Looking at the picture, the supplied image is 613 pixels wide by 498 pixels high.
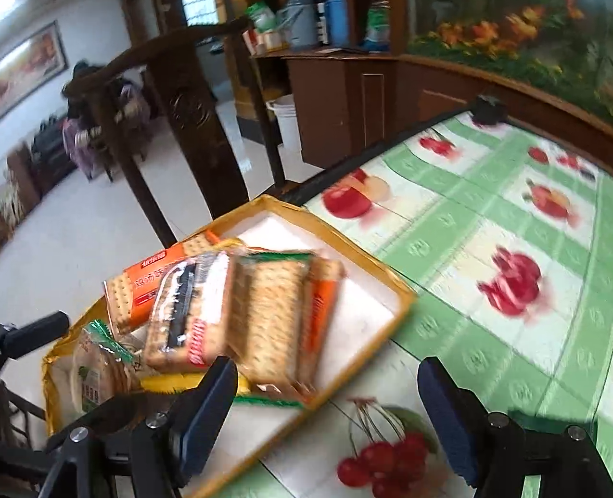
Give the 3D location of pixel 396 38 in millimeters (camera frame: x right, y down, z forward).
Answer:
(384, -986, 1071)

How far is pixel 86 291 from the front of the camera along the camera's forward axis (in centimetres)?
140.8

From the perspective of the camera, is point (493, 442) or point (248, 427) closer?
point (493, 442)

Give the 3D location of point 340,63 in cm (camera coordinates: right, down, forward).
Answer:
(14.2, -87.3, 118.9)

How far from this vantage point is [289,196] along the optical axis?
36.5 centimetres

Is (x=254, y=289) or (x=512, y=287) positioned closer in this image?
(x=254, y=289)

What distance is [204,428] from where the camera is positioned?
0.246 ft

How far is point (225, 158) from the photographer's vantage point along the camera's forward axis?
2.147 ft

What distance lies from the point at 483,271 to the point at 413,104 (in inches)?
49.83

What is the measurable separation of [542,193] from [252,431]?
1.470 feet

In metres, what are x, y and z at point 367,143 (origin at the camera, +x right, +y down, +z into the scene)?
(0.316, -0.567, 1.491)

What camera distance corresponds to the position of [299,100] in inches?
60.75

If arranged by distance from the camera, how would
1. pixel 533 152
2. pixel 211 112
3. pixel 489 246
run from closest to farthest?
pixel 489 246 → pixel 533 152 → pixel 211 112

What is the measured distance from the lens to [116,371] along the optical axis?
169 millimetres

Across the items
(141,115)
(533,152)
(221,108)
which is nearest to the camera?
(533,152)

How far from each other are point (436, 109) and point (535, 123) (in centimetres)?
46.0

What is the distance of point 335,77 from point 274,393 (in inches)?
57.13

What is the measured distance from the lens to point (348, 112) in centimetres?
135.9

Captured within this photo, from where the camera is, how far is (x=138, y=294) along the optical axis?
20.5 cm

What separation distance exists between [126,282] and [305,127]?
1.64 m

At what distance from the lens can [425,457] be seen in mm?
149

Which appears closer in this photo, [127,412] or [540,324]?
[127,412]

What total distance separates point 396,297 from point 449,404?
0.14 metres
